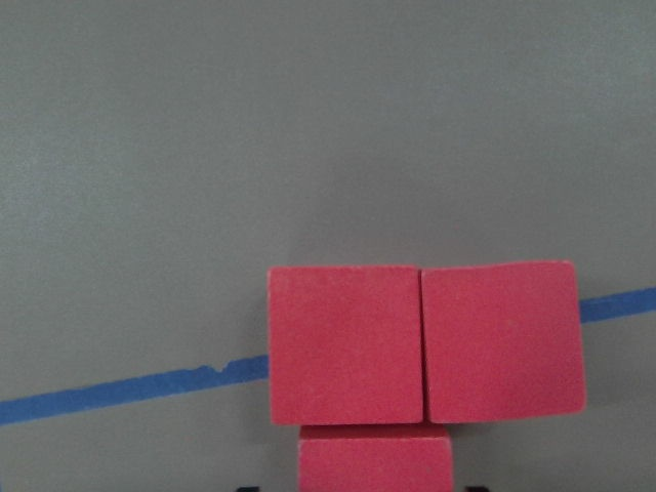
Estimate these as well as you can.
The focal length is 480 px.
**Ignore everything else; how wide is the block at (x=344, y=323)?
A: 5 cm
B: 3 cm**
A

